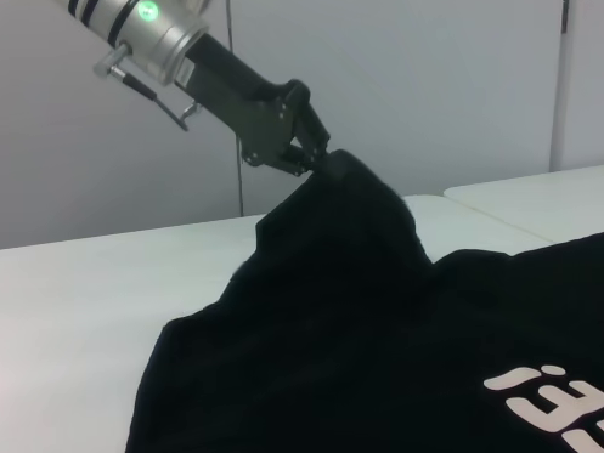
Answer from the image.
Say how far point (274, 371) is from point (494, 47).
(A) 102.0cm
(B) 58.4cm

(B) 58.4cm

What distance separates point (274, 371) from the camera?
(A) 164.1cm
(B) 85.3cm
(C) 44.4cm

(C) 44.4cm

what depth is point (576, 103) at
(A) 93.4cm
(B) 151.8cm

(A) 93.4cm

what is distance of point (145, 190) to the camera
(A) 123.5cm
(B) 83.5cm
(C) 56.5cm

(B) 83.5cm

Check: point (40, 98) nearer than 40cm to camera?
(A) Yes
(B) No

(B) No

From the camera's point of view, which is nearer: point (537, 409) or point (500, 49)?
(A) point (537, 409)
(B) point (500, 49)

(A) point (537, 409)

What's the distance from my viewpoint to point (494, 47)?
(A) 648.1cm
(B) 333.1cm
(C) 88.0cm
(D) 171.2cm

(C) 88.0cm

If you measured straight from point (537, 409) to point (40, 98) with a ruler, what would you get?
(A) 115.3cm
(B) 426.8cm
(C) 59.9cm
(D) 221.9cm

(C) 59.9cm

